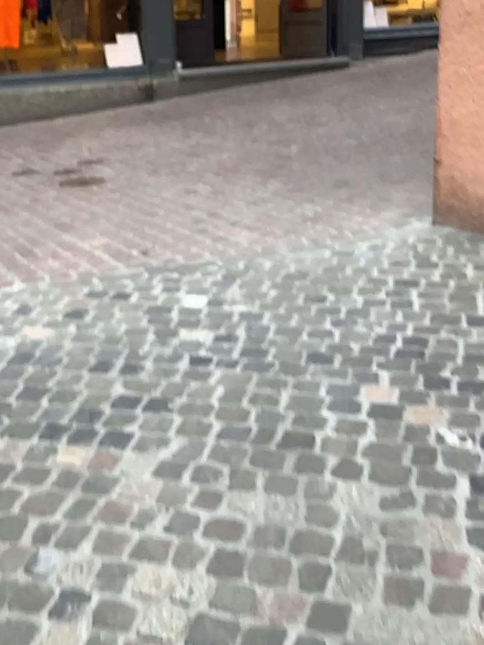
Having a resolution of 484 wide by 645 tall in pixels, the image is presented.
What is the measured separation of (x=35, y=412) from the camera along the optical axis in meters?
2.99

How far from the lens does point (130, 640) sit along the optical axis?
214cm

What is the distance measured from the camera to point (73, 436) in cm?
286

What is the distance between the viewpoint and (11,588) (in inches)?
90.3

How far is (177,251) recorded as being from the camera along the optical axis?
4.30 metres

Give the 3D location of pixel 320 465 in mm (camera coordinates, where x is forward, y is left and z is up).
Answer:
(2694, -198, -363)

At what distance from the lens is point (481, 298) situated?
3.67 metres

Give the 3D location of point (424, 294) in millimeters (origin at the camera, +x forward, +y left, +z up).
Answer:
(3742, -652, 104)

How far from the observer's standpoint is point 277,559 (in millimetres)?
2353

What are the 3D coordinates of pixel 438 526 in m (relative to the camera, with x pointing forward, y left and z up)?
(2.44, -0.45, -0.46)

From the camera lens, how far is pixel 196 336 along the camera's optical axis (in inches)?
136

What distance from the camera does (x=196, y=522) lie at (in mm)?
2485
